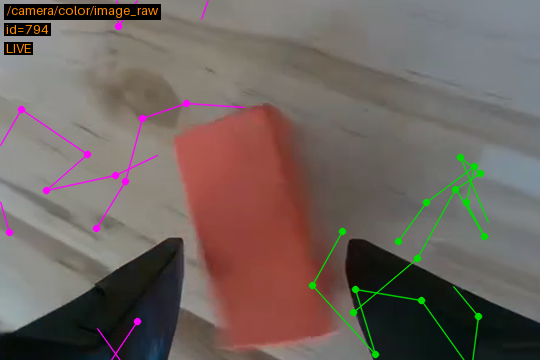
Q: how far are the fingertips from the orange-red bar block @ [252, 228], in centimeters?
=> 1.4 centimetres.
